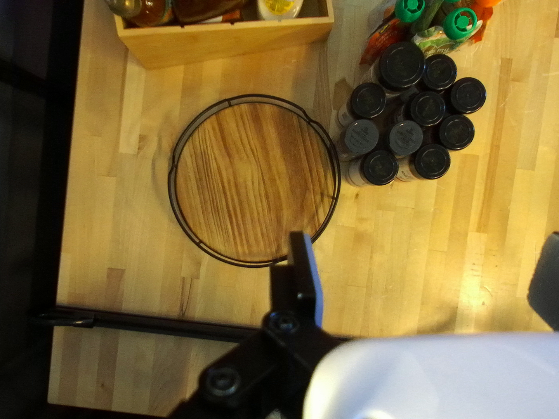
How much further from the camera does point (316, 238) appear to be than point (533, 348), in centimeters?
51.5
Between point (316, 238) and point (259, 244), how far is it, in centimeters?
8.3
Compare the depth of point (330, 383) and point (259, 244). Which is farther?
point (259, 244)
